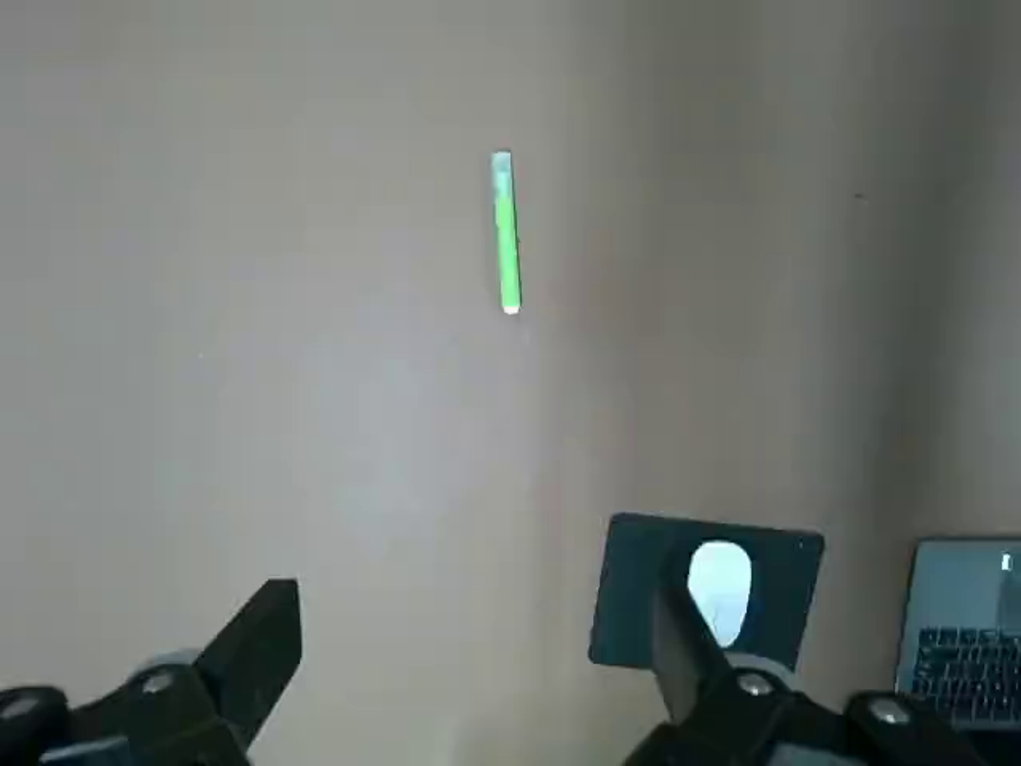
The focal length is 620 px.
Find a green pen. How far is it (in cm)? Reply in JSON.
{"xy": [504, 214], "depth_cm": 52.1}
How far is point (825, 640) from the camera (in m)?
0.60
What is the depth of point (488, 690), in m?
0.61
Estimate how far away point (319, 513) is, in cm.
57.5
